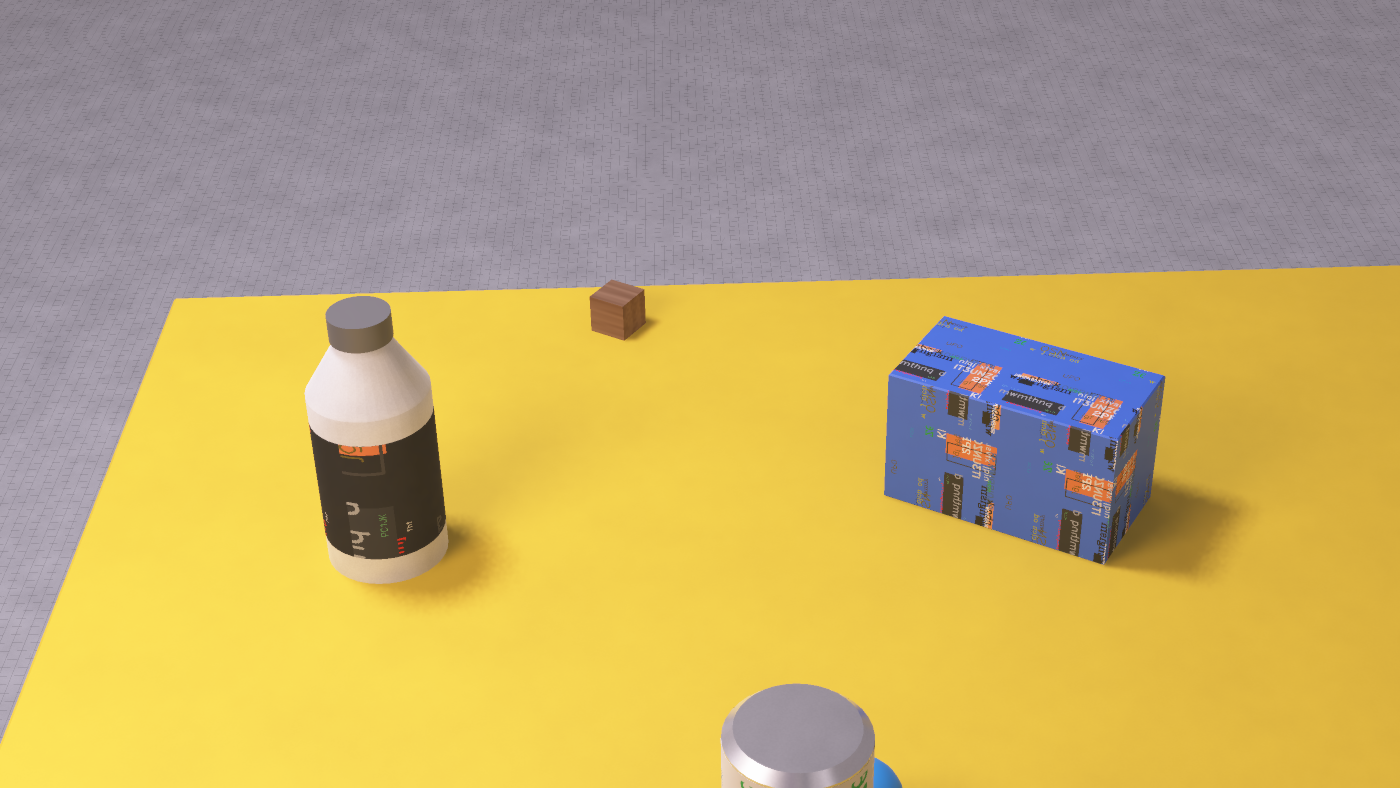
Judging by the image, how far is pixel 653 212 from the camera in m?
2.632

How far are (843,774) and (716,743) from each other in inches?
8.24

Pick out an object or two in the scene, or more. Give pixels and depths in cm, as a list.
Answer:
- block (617, 310): 115.5 cm
- bottle (375, 449): 93.7 cm

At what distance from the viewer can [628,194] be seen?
267.5cm

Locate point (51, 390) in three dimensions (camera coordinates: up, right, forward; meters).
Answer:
(0.004, -0.738, 2.300)

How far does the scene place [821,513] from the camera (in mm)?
1021

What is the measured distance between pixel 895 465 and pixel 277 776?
342mm

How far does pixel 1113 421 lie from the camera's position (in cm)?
95.3

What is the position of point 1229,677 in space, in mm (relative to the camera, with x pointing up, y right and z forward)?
(-128, 239, 911)

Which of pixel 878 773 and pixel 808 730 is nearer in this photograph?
pixel 808 730

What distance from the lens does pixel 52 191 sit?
2.716m

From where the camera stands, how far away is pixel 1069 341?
1154 millimetres

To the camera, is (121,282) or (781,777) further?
(121,282)

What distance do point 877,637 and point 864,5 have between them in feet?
7.818

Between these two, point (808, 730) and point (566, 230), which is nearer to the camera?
point (808, 730)

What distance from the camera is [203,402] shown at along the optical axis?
1.118 metres

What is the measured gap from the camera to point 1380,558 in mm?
981

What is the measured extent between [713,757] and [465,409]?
12.10 inches
